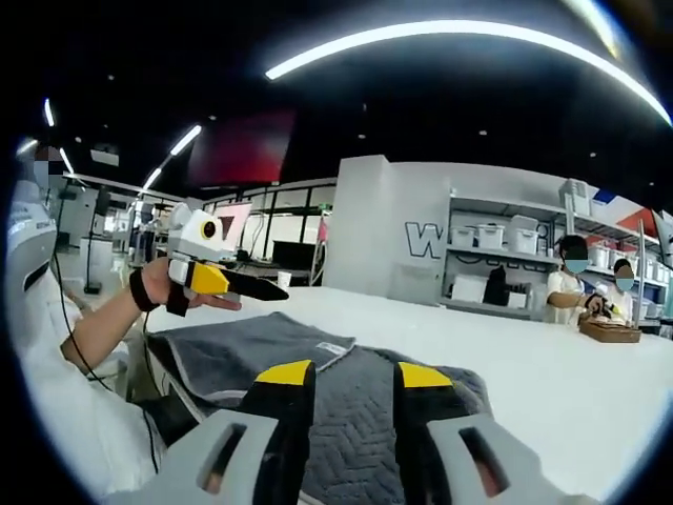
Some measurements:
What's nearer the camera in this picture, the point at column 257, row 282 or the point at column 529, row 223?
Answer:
Should be the point at column 257, row 282.
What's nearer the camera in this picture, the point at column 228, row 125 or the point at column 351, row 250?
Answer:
Should be the point at column 228, row 125.
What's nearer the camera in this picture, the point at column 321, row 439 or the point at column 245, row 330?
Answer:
Should be the point at column 321, row 439.
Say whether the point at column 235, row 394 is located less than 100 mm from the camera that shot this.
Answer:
No
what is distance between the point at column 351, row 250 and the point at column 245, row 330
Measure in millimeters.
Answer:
Roughly 2552 mm in a straight line.
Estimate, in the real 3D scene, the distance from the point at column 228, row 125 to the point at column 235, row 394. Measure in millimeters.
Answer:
That's roughly 1123 mm.
